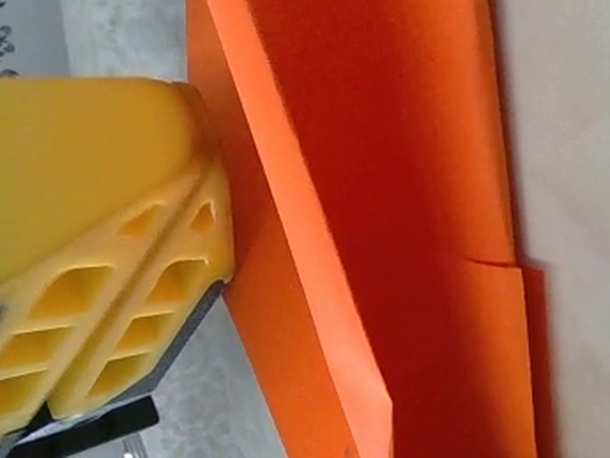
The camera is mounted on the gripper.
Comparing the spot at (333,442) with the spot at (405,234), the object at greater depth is the spot at (333,442).
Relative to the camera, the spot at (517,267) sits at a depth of 7.4 centimeters.
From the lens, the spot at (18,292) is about 9.6 centimeters away.
